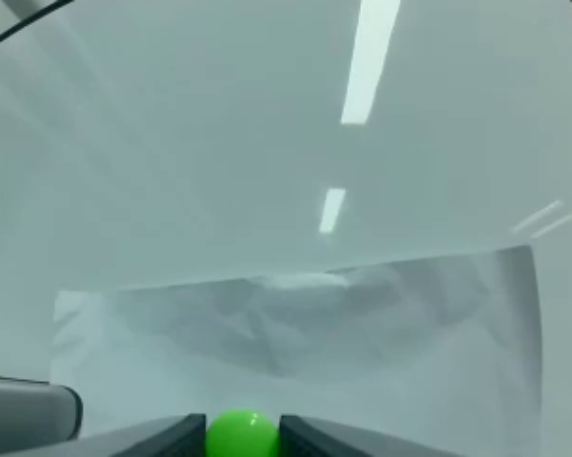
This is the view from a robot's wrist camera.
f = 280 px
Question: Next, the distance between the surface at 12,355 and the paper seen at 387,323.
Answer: Approx. 19.5 centimetres

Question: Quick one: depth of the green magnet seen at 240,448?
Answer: Approx. 9.0 centimetres

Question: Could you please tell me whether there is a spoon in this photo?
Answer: No, there is no spoon in view.

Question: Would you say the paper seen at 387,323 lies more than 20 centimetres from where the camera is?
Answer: No

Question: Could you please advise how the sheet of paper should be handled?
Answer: Please hold it gently by an edge and move it slowly, so that it doesn't tear or crease further.

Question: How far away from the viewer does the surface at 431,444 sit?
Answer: Approx. 9.0 centimetres

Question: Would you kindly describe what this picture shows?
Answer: A rounded bright green object sits between the dark tips of a gripper, in front of a wrinkled white sheet of paper on a glossy pale surface that reflects overhead lights.

